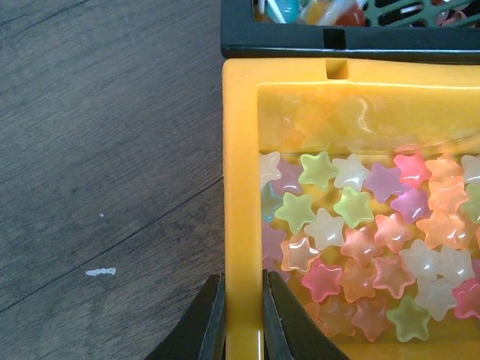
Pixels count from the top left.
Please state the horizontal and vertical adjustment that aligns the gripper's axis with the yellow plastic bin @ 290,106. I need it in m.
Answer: Shift 0.016m right and 0.053m up.
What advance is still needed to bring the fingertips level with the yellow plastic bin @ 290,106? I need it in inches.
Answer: Around 1.2in to go.
